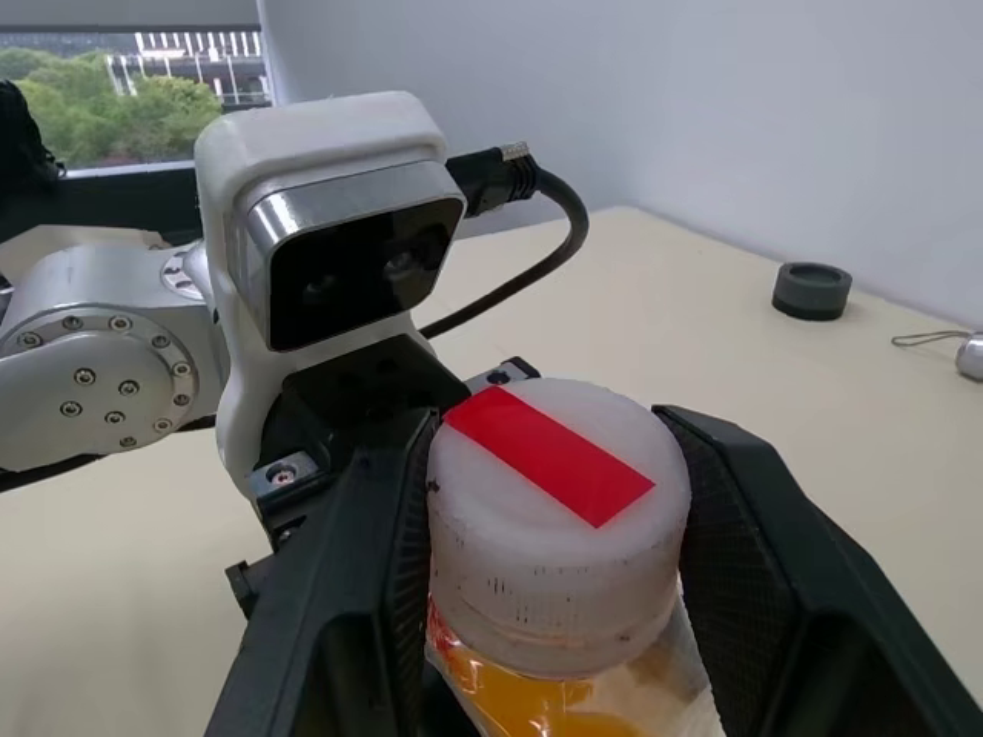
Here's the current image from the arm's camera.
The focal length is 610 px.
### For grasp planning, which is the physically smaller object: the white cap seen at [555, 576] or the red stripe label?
the red stripe label

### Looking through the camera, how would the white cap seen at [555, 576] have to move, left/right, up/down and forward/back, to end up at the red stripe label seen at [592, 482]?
0.6 cm right, 1.1 cm up, 0.8 cm forward

